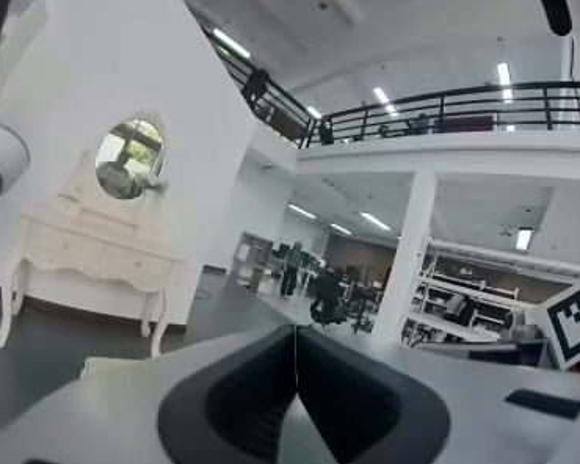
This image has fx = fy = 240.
Prompt: Given 2m, is the spot at (405, 306) nearer the camera than that? Return JSON.
Response: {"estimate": false}

Prompt: Between the spot at (405, 306) and the spot at (366, 5), what's the distance in m? No need to be exact. Return JSON.
Response: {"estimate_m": 5.6}

Prompt: When you look at this picture and think about how far things are from the camera, which would you say is nearer, the spot at (130, 14) or the spot at (366, 5)? Return JSON.
Response: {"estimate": "spot at (130, 14)"}

Prompt: the depth at the spot at (326, 199) in m? No need to be exact. Return JSON.
Response: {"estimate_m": 5.3}

Prompt: I'm trying to tell which is farther from the camera, the spot at (463, 174) or the spot at (256, 199). Return JSON.
Response: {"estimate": "spot at (256, 199)"}

Prompt: I'd like the distance from the camera to the spot at (408, 29). Use m. No need to be exact. Return JSON.
Response: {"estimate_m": 3.2}

